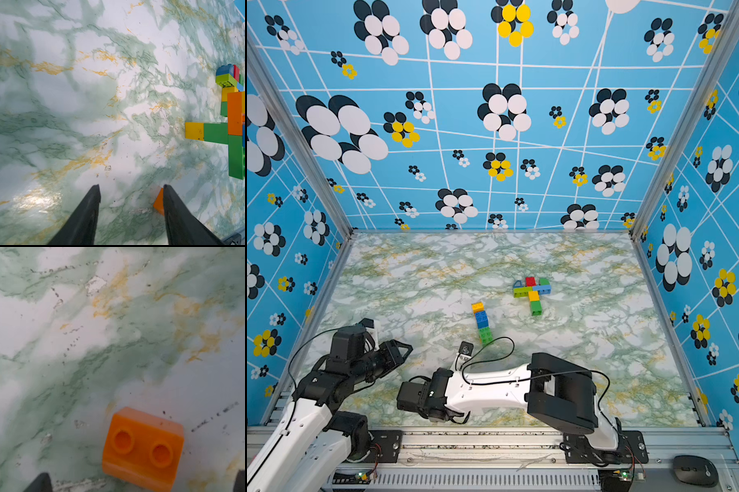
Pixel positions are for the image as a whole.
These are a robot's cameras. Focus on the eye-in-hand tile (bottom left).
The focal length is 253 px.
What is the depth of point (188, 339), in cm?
14.0
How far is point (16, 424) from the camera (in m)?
0.145
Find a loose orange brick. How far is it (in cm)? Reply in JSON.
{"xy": [142, 450], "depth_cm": 11.0}
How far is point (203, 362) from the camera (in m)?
0.138
